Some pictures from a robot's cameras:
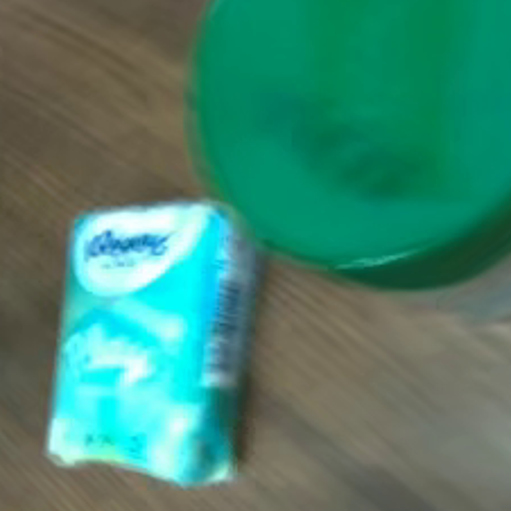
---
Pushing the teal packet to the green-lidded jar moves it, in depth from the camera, closer
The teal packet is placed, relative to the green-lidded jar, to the left in this shot.
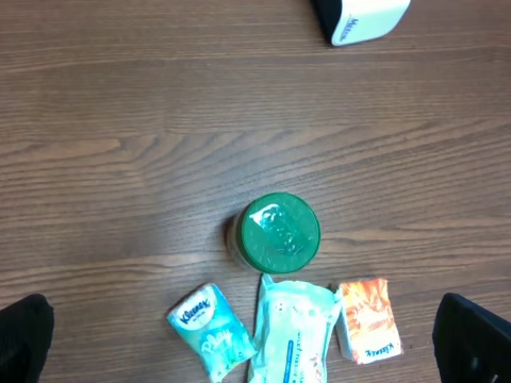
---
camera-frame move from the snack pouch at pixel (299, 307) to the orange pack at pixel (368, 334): 65 mm to the right, 26 mm down and 1 mm forward
